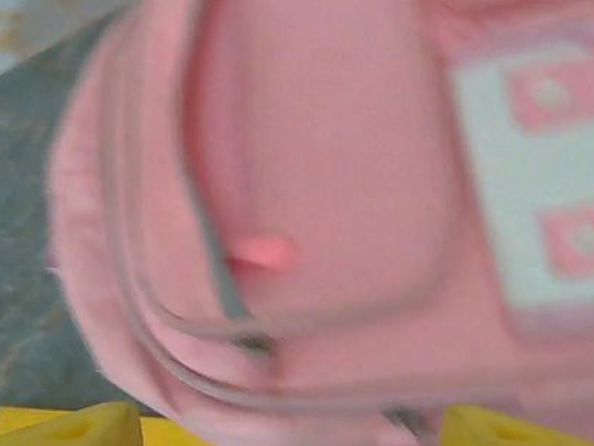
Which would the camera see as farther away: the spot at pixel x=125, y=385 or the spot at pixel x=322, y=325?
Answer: the spot at pixel x=125, y=385
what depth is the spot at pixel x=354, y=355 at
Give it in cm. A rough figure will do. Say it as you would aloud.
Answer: twenty-four centimetres
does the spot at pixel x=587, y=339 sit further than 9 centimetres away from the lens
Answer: yep
